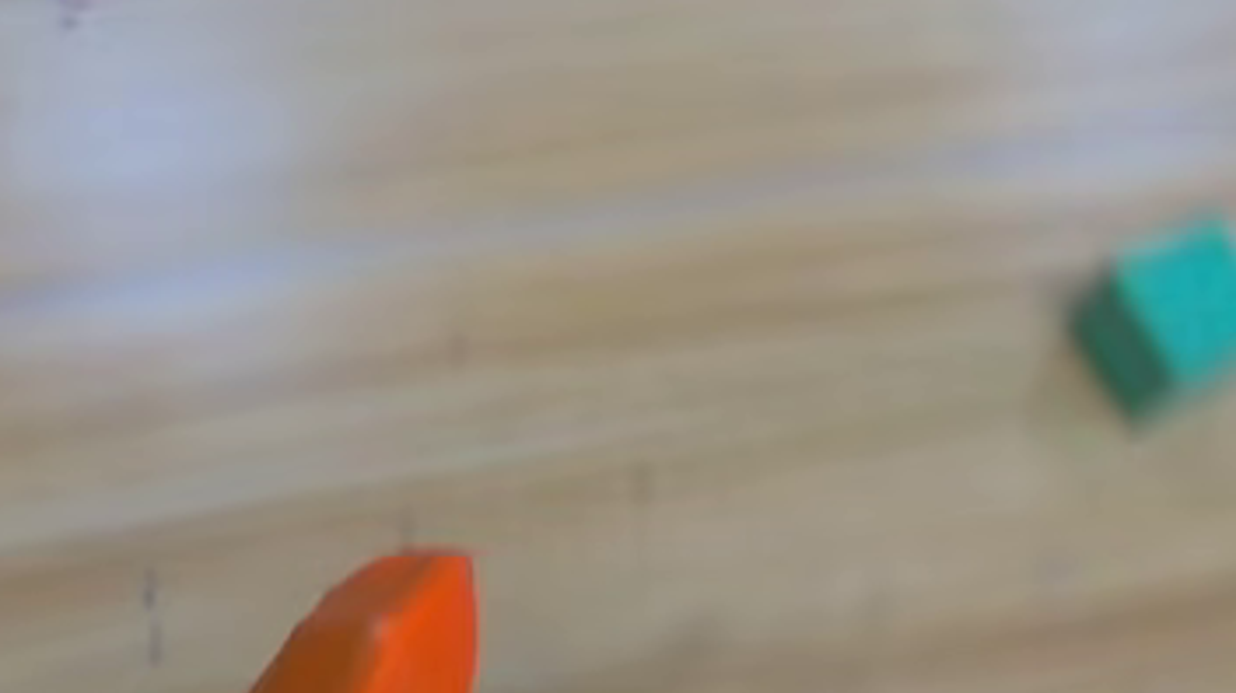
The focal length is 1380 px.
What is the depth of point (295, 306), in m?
0.403
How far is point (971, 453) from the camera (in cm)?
41.4
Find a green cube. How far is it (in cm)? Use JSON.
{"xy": [1181, 309], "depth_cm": 39.0}
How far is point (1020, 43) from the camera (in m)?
0.460
